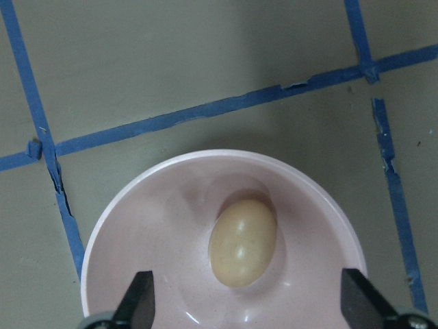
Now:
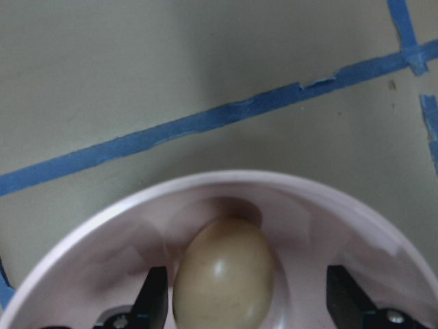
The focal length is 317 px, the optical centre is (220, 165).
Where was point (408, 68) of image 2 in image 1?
[364, 77]
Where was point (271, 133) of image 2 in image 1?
[258, 120]
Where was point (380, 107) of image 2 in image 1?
[340, 105]
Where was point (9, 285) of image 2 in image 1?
[70, 215]
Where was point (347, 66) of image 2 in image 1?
[317, 75]
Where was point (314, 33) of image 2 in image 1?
[293, 50]
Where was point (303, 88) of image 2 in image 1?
[283, 89]
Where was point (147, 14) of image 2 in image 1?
[175, 33]
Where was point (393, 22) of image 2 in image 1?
[354, 43]
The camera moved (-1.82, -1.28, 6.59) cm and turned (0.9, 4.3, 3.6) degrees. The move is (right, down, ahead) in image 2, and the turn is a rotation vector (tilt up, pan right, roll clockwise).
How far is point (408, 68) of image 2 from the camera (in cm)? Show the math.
Same point in image 1: (364, 77)
Lens distortion: small
Without the rotation = (364, 77) rotated by (-0.9, -4.3, -3.6) degrees = (330, 77)
Disparity in x = 330 - 408 = -78 px
Pixels from centre = 330 - 220 = 110 px
Depth = (focal length · move right - pixels from centre · move ahead) / disparity = (317 · (-1.82) - 110 · 6.59) / (-78) = (-576.94 - 724.9) / (-78) = -1301.84 / (-78) = 16.7 cm
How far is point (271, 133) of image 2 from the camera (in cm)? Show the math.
Same point in image 1: (258, 120)
Lens distortion: small
Without the rotation = (258, 120) rotated by (-0.9, -4.3, -3.6) degrees = (231, 124)
Disparity in x = 231 - 271 = -40 px
Pixels from centre = 231 - 220 = 11 px
Depth = (focal length · move right - pixels from centre · move ahead) / disparity = (317 · (-1.82) - 11 · 6.59) / (-40) = (-576.94 - 72.49) / (-40) = -649.43 / (-40) = 16.2 cm
